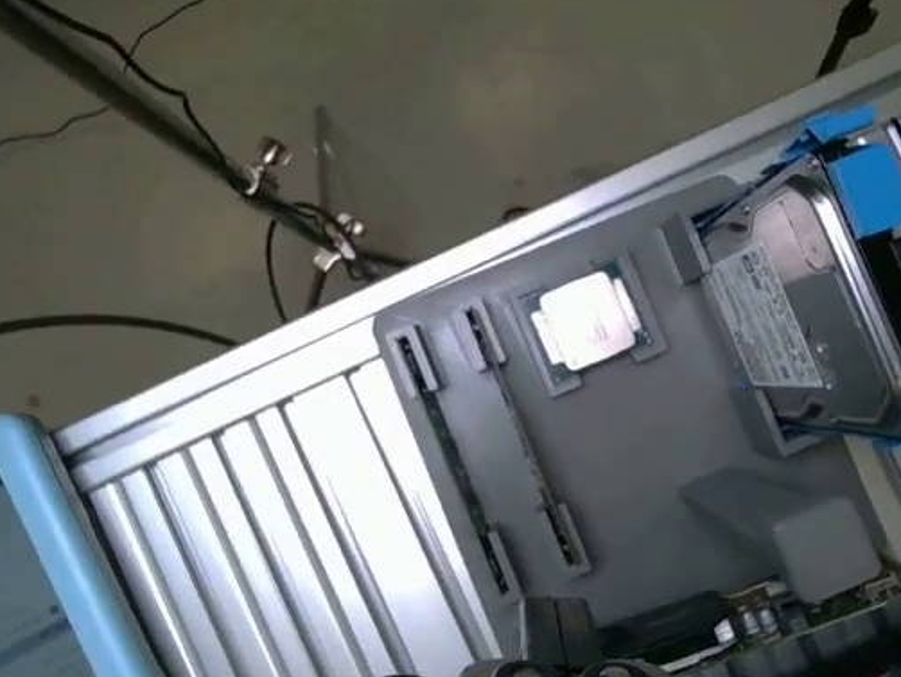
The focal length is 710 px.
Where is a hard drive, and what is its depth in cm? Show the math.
Pixel: (835, 324)
Endpoints: (773, 177), (885, 436)
Size in the image = √((885 − 773)² + (436 − 177)²) = 282 px
True size ≈ 10.0 cm
Distance from the camera = focal length × true size / size in the image = 710 × 10.0 / 282 = 25.2 cm
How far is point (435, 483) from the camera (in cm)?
36.9
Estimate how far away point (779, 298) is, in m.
0.28
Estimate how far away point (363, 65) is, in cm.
125.7
